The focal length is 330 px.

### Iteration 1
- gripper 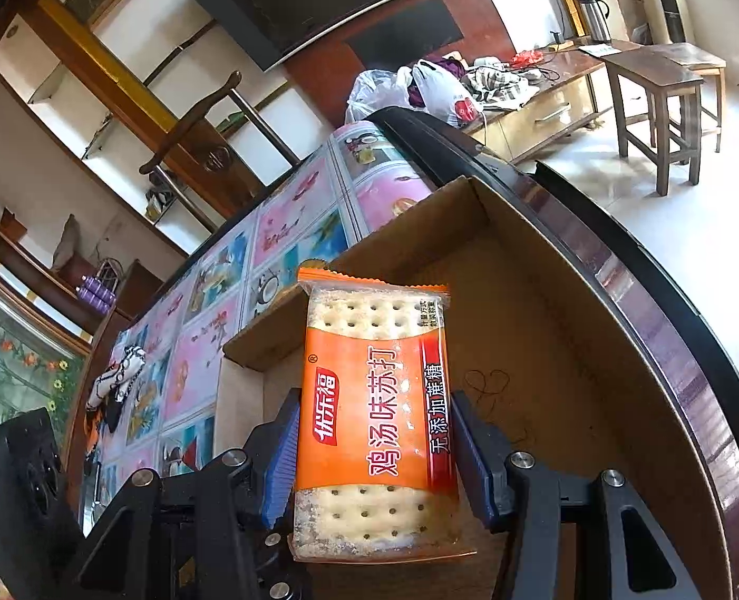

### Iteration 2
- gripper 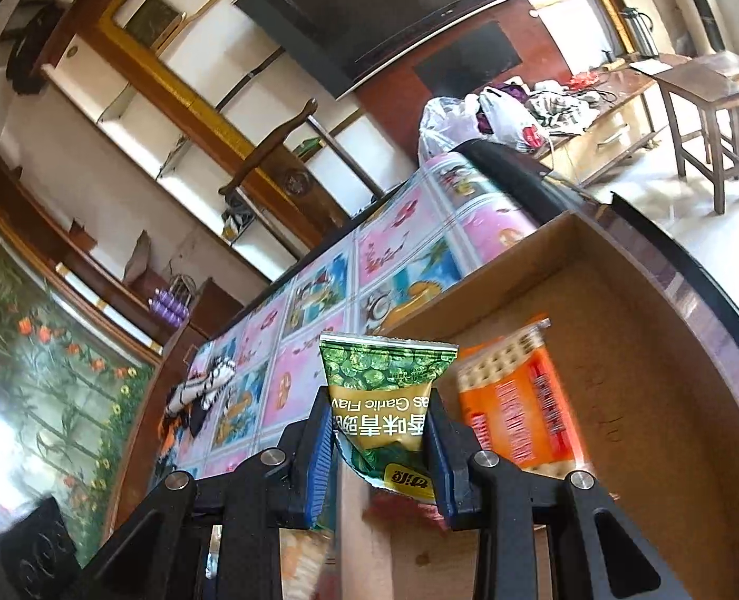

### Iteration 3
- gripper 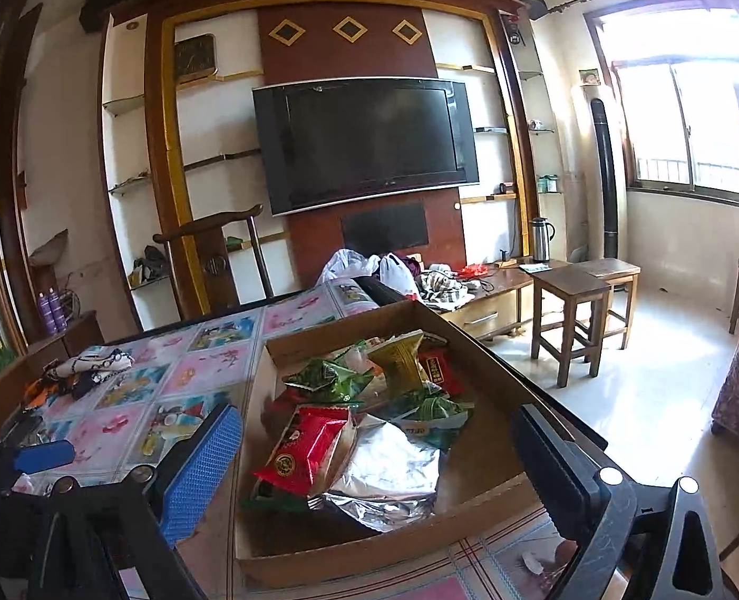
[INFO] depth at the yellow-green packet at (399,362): 25.8 centimetres
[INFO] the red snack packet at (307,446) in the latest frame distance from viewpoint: 17.4 centimetres
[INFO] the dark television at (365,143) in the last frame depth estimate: 157.0 centimetres
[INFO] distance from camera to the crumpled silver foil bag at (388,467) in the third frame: 17.4 centimetres
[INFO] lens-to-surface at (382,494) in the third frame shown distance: 15.6 centimetres
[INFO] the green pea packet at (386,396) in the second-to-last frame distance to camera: 10.1 centimetres
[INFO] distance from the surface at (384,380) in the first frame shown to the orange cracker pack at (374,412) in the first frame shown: 1.2 centimetres
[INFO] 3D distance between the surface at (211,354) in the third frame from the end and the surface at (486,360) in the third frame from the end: 27.8 centimetres
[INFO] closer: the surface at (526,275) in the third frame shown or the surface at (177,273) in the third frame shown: the surface at (177,273) in the third frame shown
